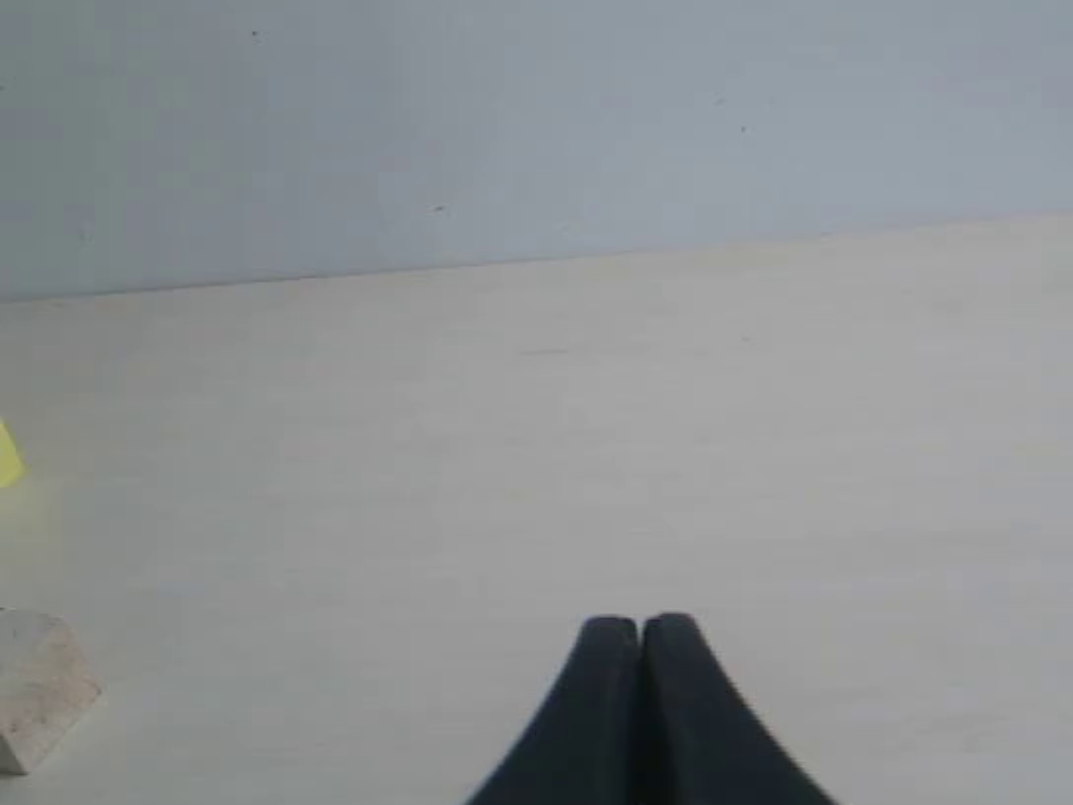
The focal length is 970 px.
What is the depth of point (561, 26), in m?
0.610
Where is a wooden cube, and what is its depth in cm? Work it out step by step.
Pixel: (38, 689)
Edge pixels: (49, 616), (49, 754)
Apparent size = 754 - 616 = 138 px
Actual size ~ 4.9 cm
Distance from the camera = focal length * actual size / apparent size = 970 * 4.9 / 138 = 34.4 cm
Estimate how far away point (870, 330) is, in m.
0.567
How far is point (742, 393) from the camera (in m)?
0.520
